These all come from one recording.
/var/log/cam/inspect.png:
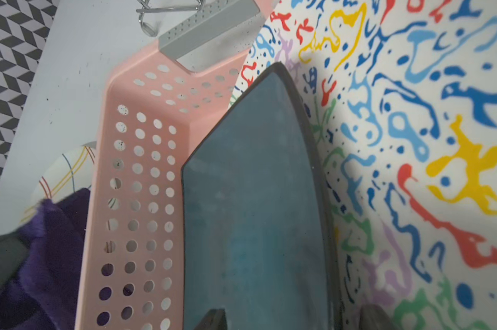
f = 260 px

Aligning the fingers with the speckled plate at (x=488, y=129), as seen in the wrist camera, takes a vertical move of 7 centimeters up.
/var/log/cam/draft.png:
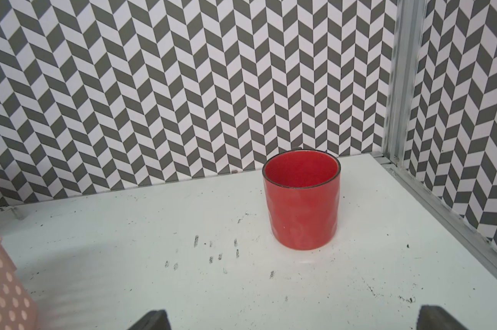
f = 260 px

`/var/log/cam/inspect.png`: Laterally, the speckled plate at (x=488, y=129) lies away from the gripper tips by 6 centimeters right.
